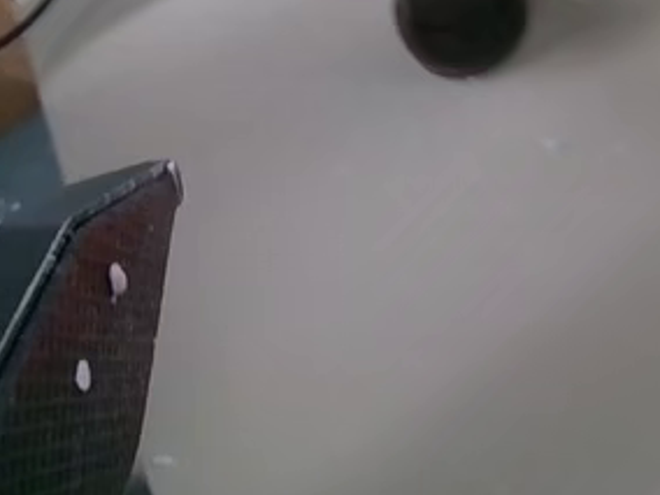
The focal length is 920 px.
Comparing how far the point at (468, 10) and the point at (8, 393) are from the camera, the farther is the point at (468, 10).
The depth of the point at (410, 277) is 32.7 cm.
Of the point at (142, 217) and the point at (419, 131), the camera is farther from the point at (419, 131).
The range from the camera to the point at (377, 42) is 39.9 cm.
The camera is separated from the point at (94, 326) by 7.8 cm.
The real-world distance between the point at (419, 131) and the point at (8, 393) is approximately 31.1 cm.
